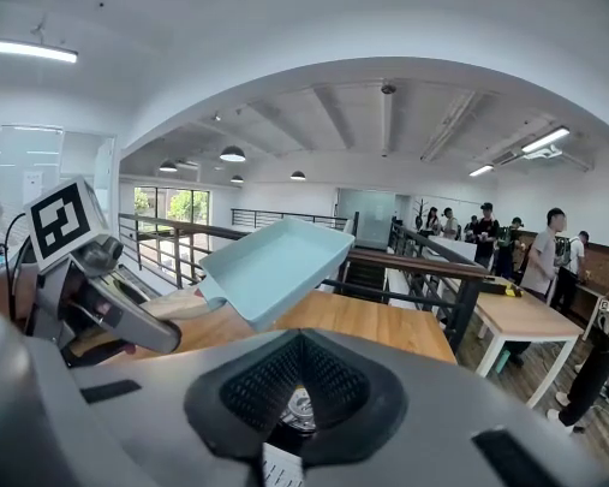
Q1. the depth at point [386, 122]? Roughly is fine. Reply in plain English.
A1. Approximately 346 centimeters.

Q2. What's farther from the viewpoint: point [363, 194] or point [335, 322]? Reply in plain English.
A2. The farther one is point [363, 194].

Q3. What's the range from the camera to point [263, 219]? Roughly is fine. Reply in plain English.
A3. Looks like 667 centimeters.

Q4. For point [324, 96] and point [272, 213], which is farther from the camera? Reply in plain English.
A4. Point [272, 213] is further away.

Q5. Estimate how far from the lens point [402, 333] is. Roughly is fine. Reply in plain English.
A5. It's roughly 64 centimeters from the lens.

